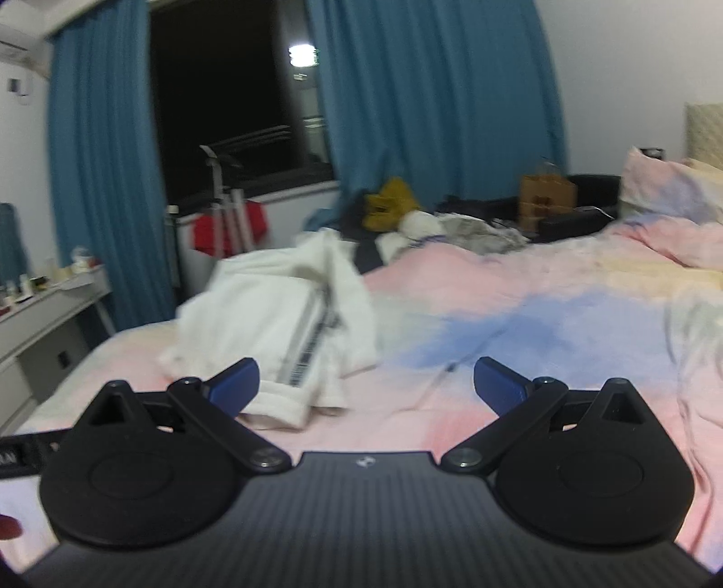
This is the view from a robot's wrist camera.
[request] Work out which of the spot at (350, 123) and the spot at (247, 296) is closer to the camera.
[reply] The spot at (247, 296), I think.
[request] does the camera sit more than 0.75 metres from the spot at (195, 195)
Write 1 for yes and 0 for no.
[reply] 1
[request] farther from camera: the spot at (193, 121) than the spot at (593, 87)? Write 1 for yes and 0 for no.
[reply] 1
[request] Compute the depth of the spot at (534, 46) in camera coordinates.
[reply] 1.54 metres, roughly.
[request] Estimate the camera's range to the spot at (403, 40).
[reply] Roughly 1.52 metres from the viewpoint.
[request] How far is the spot at (195, 195) away from the spot at (350, 123)?
[reply] Looks like 1.02 metres.
